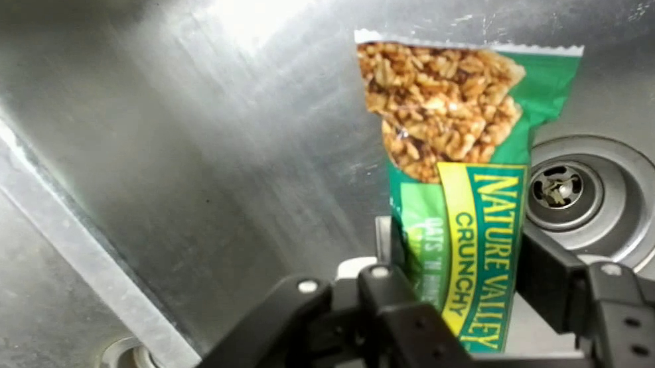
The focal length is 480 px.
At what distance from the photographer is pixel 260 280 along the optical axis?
0.988 feet

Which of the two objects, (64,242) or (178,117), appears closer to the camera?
(64,242)

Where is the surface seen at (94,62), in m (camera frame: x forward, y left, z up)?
(0.258, 0.118, 0.062)

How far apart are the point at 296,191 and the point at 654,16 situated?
0.755ft

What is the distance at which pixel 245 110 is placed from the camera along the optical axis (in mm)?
312

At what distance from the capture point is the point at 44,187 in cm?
21.3

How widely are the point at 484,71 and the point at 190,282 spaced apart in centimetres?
18.5

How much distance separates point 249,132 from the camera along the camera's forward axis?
316 millimetres

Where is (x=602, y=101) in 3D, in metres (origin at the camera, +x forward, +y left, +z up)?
(0.269, -0.159, 0.048)

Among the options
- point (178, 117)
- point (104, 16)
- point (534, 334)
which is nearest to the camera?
point (104, 16)

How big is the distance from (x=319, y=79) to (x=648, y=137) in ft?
0.65

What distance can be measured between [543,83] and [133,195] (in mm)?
195

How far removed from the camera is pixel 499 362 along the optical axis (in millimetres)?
90

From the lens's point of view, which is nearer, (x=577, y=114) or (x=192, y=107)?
(x=577, y=114)

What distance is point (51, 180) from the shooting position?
0.702 ft

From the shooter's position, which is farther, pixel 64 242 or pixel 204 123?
pixel 204 123

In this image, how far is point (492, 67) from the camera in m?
0.12

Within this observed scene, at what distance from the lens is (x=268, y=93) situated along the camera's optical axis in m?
0.31

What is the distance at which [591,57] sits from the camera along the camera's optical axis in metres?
0.26

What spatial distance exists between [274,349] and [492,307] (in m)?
0.08

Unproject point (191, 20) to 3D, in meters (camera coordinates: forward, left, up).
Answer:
(0.294, 0.079, 0.096)

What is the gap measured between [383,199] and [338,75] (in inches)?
3.40

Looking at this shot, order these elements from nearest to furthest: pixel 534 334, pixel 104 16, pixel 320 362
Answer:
pixel 320 362
pixel 104 16
pixel 534 334
